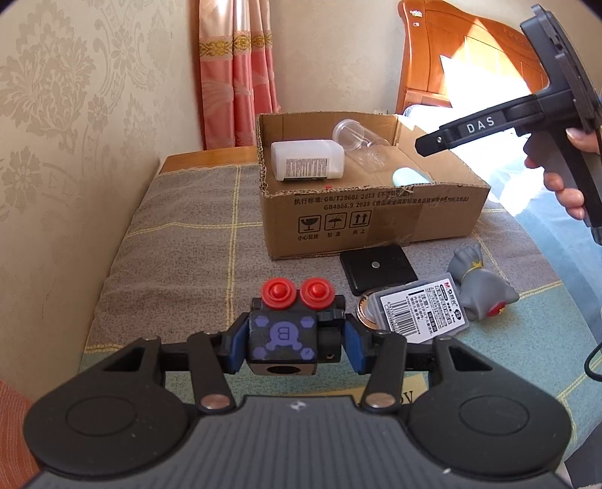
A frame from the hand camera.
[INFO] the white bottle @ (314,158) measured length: 3.4 inches
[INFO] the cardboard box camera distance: 9.8 inches
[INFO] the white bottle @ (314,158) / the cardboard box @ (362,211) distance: 4.3 inches
